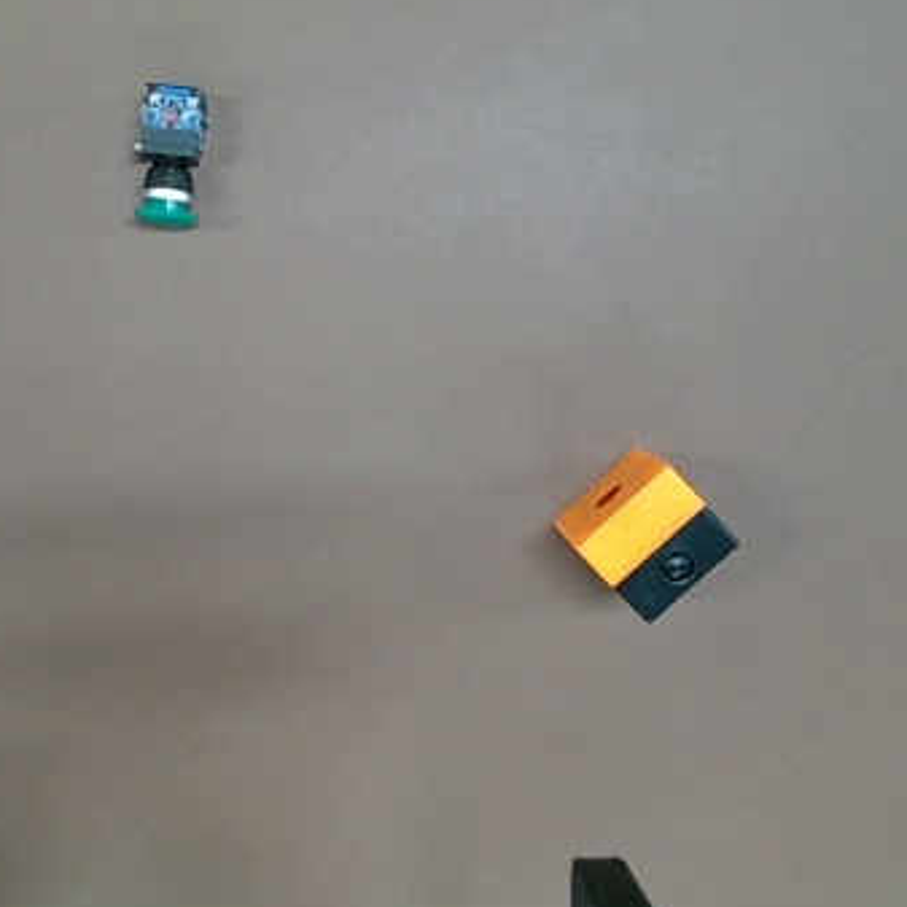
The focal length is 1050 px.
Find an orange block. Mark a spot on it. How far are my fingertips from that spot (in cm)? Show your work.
Where the fingertips would meet: pixel (265, 878), depth: about 16.4 cm
Orange block: pixel (641, 501), depth: about 59.6 cm
Forward = object depth - fingertip depth = 59.6 - 16.4 = 43.2 cm
Right of the fingertips: about 18.7 cm
Down from the fingertips: about -5.8 cm
Straight-line distance = sqrt(forward^2 + right^2 + down^2) = sqrt(43.2^2 + 18.7^2 + (-5.8)^2) = 47.4 cm
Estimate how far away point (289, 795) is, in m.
0.718
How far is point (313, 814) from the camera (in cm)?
72.1
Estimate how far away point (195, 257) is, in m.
0.651
